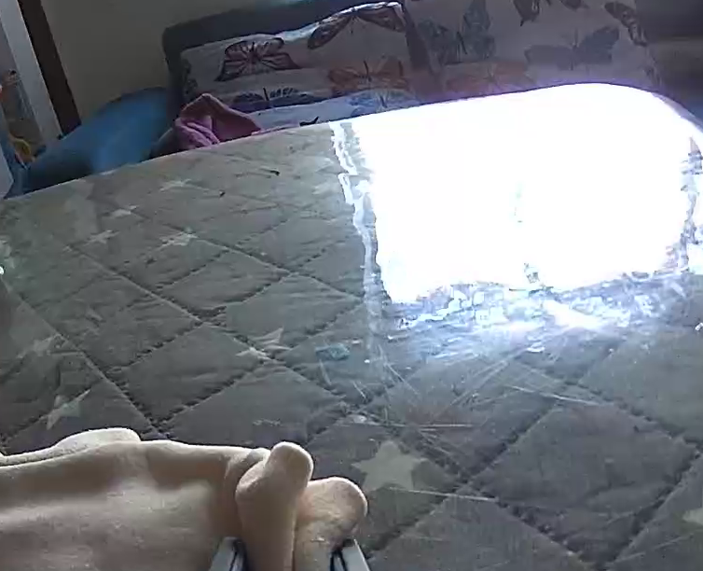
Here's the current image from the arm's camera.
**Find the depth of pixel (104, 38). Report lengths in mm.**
1865

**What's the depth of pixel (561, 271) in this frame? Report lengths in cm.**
30.4

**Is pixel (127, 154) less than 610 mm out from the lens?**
No

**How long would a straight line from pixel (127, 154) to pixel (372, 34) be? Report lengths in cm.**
69.9

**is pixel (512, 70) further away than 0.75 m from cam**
Yes

